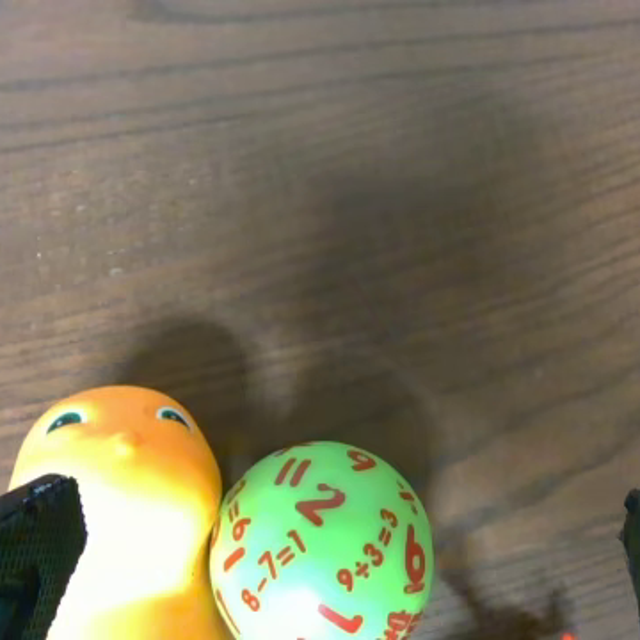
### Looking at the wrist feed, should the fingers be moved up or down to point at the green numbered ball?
down

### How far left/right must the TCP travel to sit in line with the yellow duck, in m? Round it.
left by 0.06

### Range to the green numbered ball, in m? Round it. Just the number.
0.14

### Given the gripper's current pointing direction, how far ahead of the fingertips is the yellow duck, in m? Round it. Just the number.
0.06

